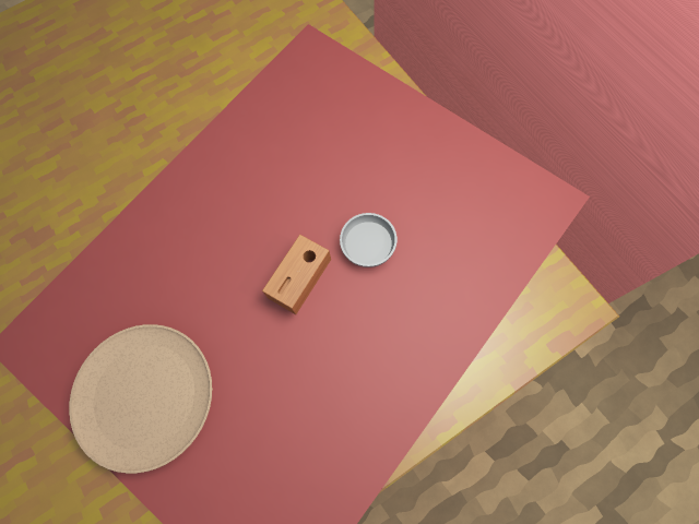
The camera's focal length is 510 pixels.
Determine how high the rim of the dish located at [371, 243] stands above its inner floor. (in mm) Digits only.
13
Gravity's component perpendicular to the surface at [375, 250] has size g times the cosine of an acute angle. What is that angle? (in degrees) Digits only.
0
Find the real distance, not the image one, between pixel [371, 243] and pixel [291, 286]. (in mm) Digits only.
107
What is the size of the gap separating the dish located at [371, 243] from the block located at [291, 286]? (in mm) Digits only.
14
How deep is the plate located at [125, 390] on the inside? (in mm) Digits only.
8
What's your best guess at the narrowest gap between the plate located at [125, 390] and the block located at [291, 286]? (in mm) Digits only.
89
